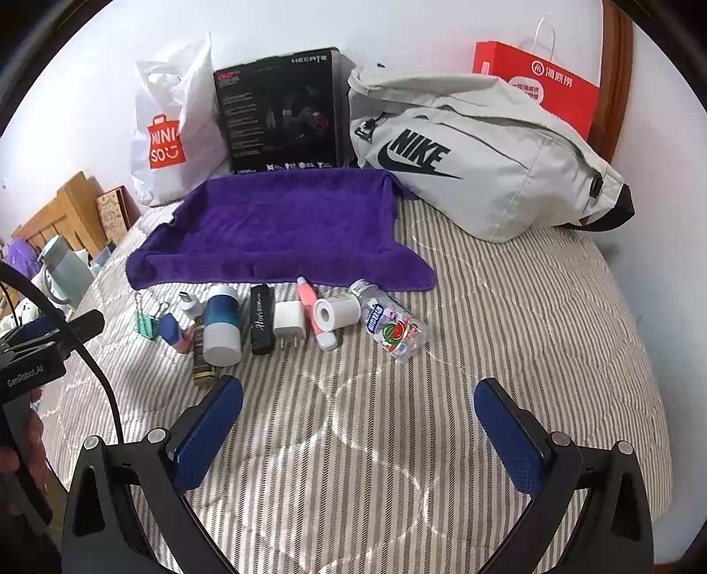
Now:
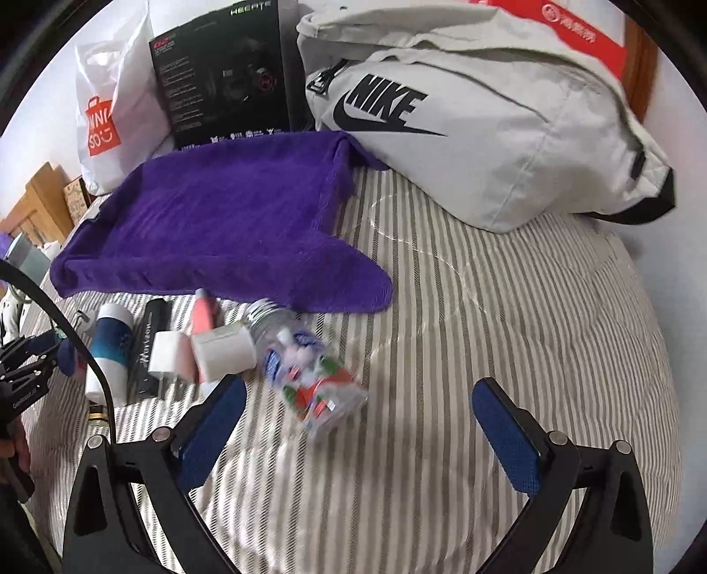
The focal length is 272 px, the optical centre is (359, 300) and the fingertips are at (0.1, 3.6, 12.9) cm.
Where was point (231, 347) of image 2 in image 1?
[347, 306]
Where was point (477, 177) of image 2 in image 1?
[482, 206]
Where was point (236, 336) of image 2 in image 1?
[349, 299]
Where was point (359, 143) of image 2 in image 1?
[398, 180]
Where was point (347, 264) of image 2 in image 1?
[408, 262]
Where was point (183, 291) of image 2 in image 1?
[282, 280]
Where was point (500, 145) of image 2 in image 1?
[497, 185]
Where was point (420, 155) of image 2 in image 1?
[443, 191]
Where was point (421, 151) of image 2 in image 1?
[444, 188]
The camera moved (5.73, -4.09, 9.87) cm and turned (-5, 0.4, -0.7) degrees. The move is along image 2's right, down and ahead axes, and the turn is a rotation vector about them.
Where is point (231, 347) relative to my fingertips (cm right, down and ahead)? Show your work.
In image 1: (347, 306)
Lens distortion: too large to triangulate
Depth ~ 13.4 cm
Right of the camera ~ -6.9 cm
Down from the camera ~ 2.5 cm
Offset = (right, down, depth) - fingertips = (-6.9, 2.5, 13.4) - (0.1, 3.6, 12.9) = (-7.0, -1.1, 0.5) cm
Would closing now pinch that exact spot? no
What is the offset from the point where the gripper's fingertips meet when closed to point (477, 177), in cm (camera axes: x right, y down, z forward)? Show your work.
In image 1: (482, 206)
Lens distortion: too large to triangulate
Depth ~ 18.4 cm
Right of the camera ~ 9.3 cm
Down from the camera ~ -9.7 cm
Offset = (right, down, depth) - fingertips = (9.3, -9.7, 18.4) - (0.1, 3.6, 12.9) = (9.2, -13.3, 5.5) cm
Would closing now pinch that exact spot? no
